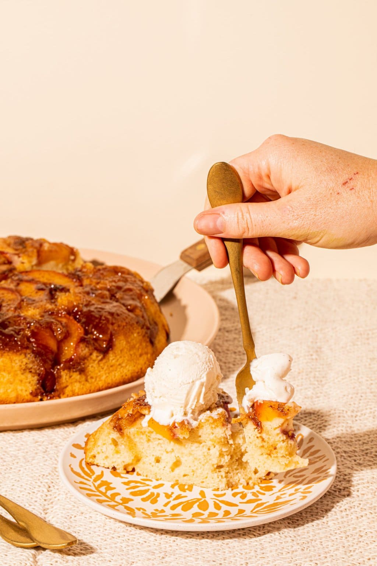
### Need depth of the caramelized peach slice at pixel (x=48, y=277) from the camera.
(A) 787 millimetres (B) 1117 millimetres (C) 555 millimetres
(A) 787 millimetres

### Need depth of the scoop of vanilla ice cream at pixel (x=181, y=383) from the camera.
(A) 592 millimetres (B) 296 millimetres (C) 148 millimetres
(A) 592 millimetres

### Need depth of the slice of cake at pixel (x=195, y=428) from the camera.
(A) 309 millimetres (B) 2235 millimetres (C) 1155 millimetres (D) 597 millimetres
(D) 597 millimetres

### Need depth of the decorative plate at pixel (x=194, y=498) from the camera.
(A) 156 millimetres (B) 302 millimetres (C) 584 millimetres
(C) 584 millimetres

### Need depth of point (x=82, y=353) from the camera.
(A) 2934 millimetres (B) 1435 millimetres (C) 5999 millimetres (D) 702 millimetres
(D) 702 millimetres

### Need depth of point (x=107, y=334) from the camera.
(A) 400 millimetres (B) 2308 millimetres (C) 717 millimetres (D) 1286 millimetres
(C) 717 millimetres

